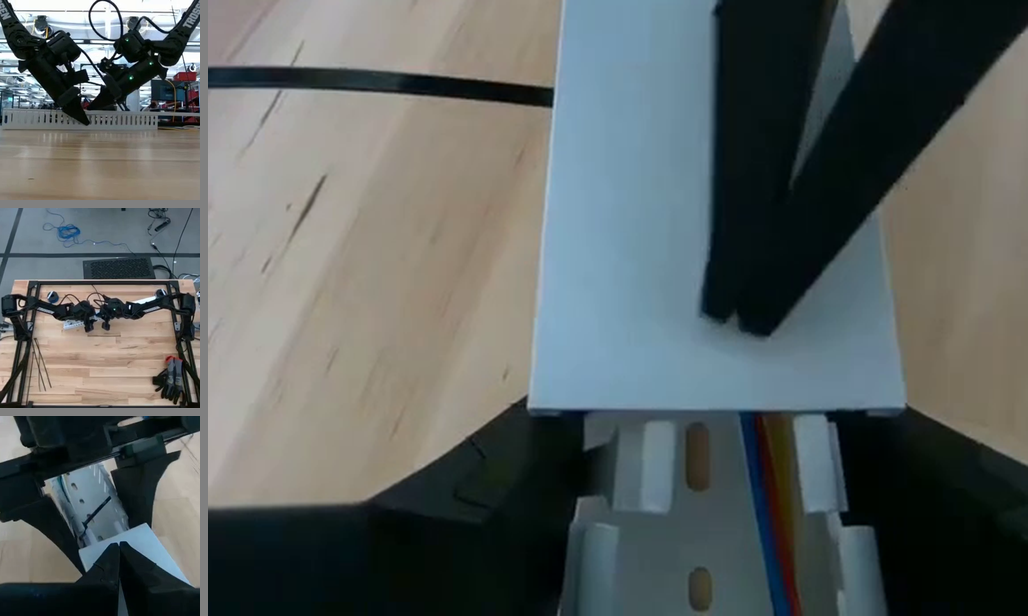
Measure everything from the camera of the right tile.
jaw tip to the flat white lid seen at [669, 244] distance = 3.5 centimeters
